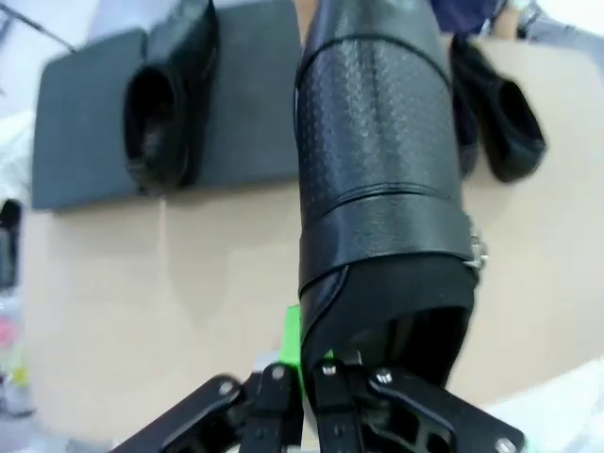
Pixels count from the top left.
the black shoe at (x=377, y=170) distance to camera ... 11.4 cm.
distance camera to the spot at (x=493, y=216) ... 43.6 cm.
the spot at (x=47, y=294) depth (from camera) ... 43.1 cm.
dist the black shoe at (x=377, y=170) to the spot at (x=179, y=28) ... 36.1 cm.
